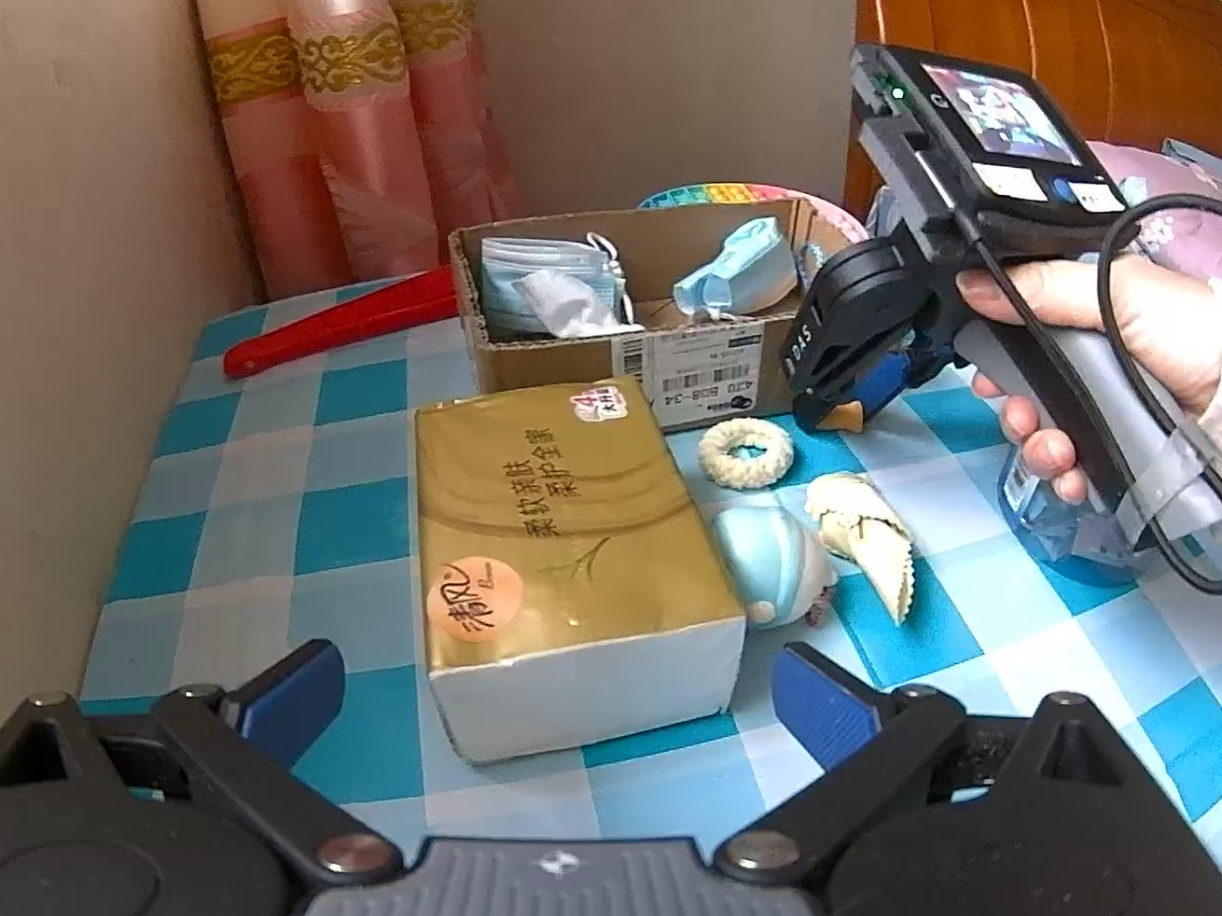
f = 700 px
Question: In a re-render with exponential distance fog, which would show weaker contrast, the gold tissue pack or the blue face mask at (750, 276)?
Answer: the blue face mask

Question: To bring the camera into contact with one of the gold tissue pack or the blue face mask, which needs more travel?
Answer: the blue face mask

